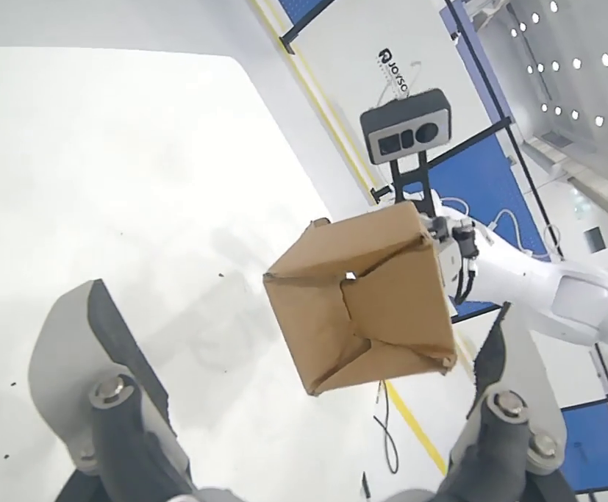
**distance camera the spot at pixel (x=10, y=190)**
Roughly 0.8 feet from the viewpoint.

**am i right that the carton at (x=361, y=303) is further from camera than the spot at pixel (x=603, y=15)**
no

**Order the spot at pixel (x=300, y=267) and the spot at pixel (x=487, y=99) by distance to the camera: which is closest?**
The spot at pixel (x=300, y=267) is the nearer one.

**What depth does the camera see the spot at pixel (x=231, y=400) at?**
I'd say 1.1 feet.

